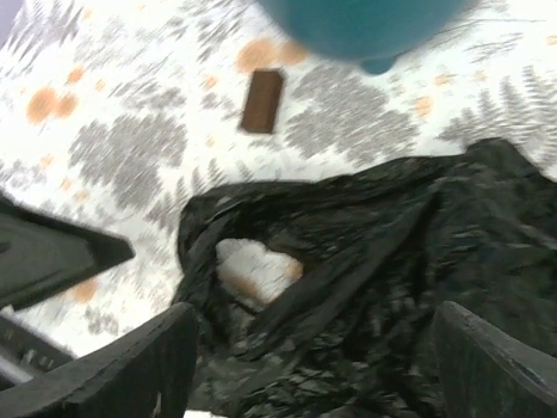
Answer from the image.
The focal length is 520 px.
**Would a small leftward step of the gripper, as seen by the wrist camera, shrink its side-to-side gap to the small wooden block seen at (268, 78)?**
yes

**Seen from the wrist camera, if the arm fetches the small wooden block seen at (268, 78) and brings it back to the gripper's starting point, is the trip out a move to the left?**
yes

